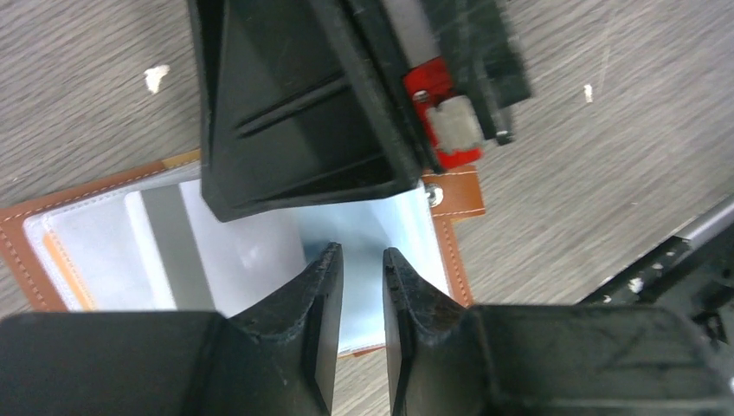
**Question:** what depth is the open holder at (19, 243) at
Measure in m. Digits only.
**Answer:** 0.132

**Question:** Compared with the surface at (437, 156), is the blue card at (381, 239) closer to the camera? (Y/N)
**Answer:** N

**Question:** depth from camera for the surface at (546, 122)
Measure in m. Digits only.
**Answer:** 0.172

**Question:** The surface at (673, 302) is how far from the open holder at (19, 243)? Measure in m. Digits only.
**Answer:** 0.301

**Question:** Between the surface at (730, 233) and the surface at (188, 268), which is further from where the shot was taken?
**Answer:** surface at (730, 233)

